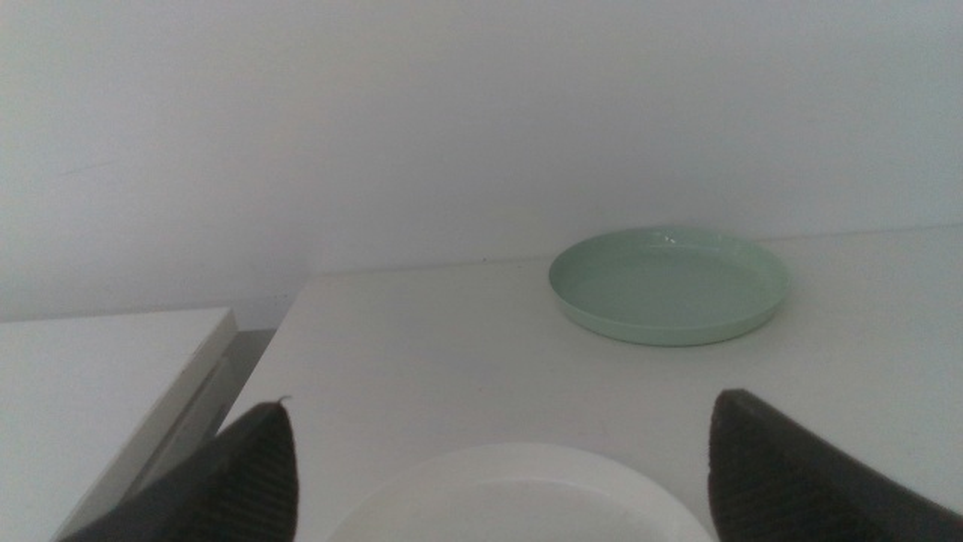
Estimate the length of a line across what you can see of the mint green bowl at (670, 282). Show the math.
Real size: about 18.1 cm
Edge pixels: (551, 286), (789, 286)
Size in the image = 789 - 551 = 238 px
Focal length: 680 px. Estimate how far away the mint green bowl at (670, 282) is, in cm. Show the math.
Distance = focal length * real size / size in the image = 680 * 18.1 / 238 = 51.7 cm
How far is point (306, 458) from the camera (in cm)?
41.5
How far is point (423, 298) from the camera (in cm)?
59.3
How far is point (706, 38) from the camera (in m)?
0.560
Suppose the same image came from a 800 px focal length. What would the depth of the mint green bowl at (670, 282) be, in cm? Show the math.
Distance = focal length * real size / size in the image = 800 * 18.1 / 238 = 60.8 cm
